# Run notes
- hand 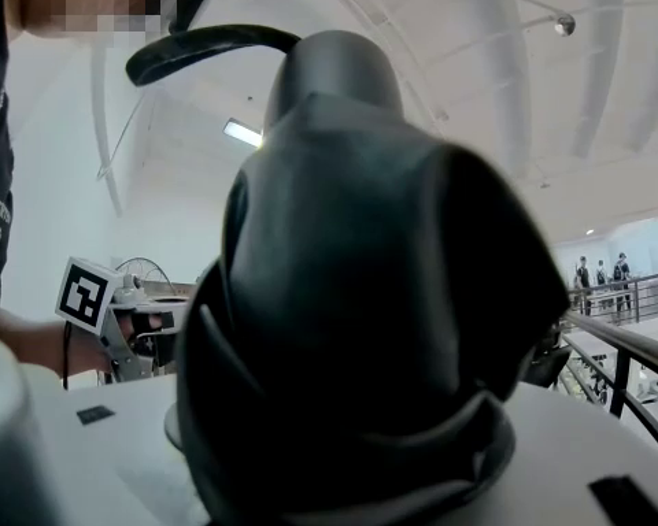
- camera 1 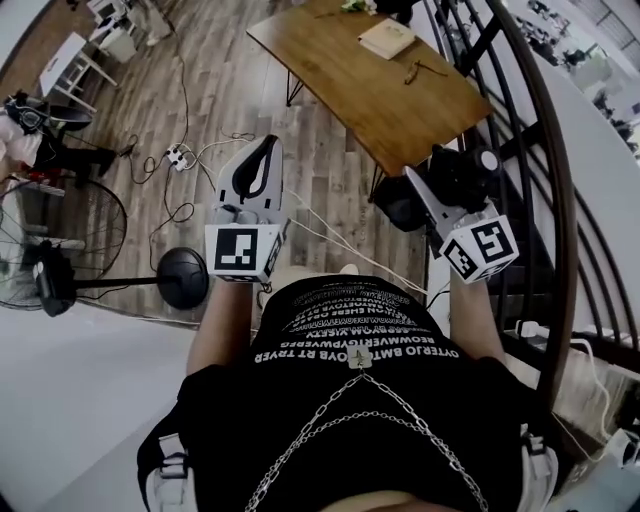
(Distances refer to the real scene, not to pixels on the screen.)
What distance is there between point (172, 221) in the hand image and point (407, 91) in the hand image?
About 284cm apart.
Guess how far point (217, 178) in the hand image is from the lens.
Close to 218cm.
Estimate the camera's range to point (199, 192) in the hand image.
209cm or so.
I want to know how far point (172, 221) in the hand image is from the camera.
The camera is 195cm from point (172, 221) in the hand image.
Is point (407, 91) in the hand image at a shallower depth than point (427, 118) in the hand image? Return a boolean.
True
